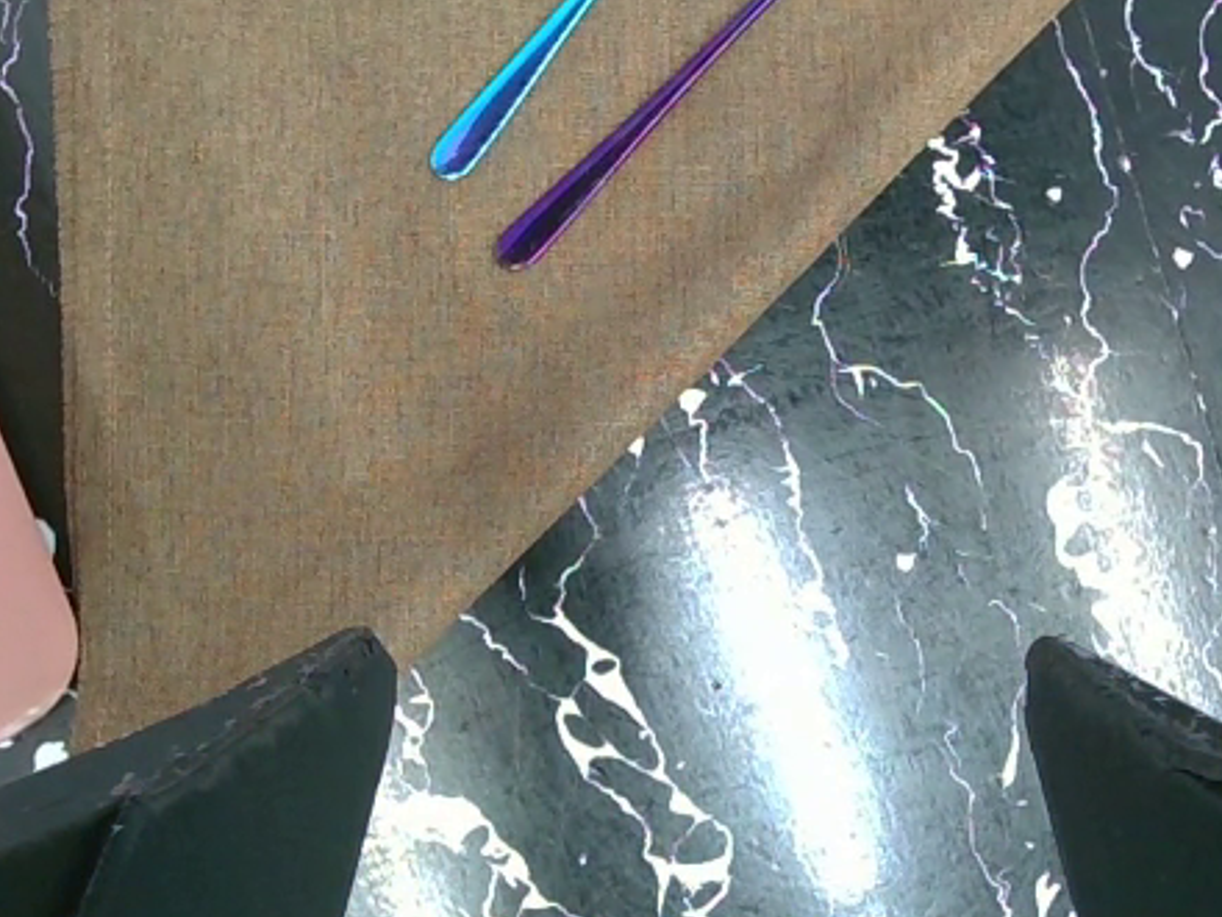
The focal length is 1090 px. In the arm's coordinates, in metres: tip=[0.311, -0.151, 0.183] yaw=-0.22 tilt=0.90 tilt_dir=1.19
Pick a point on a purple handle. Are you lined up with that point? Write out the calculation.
Purple handle: pixel (548, 218)
Spot straight below the gripper: (602, 591)
Error right in the image ≈ -0.018 m
Error up in the image ≈ 0.107 m
Image right, in the arm's axes = (cos(yaw), sin(yaw)) = (cos(-0.22), sin(-0.22)) = (0.976, -0.218)
Image up, in the arm's axes = (-sin(yaw), cos(yaw)) = (0.218, 0.976)
Move = error right × image right + error up × image up = -0.018 × (0.976, -0.218) + 0.107 × (0.218, 0.976) = (0.006, 0.108) m
Target = tip + move = (0.311, -0.151) + (0.006, 0.108) = (0.317, -0.043) m
Distance to move = √(0.006² + 0.108²) = 0.108 m
Lined up (within 0.02 m)? 0.108 ≥ 0.02, so no
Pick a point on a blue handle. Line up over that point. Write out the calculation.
Blue handle: pixel (492, 106)
Spot straight below the gripper: (602, 591)
Error right in the image ≈ -0.034 m
Error up in the image ≈ 0.138 m
Image right, in the arm's axes = (cos(yaw), sin(yaw)) = (cos(-0.22), sin(-0.22)) = (0.976, -0.218)
Image up, in the arm's axes = (-sin(yaw), cos(yaw)) = (0.218, 0.976)
Move = error right × image right + error up × image up = -0.034 × (0.976, -0.218) + 0.138 × (0.218, 0.976) = (-0.003, 0.142) m
Target = tip + move = (0.311, -0.151) + (-0.003, 0.142) = (0.308, -0.009) m
Distance to move = √((-0.003)² + 0.142²) = 0.142 m
Already lined up (within 0.02 m)? 0.142 ≥ 0.02, so no
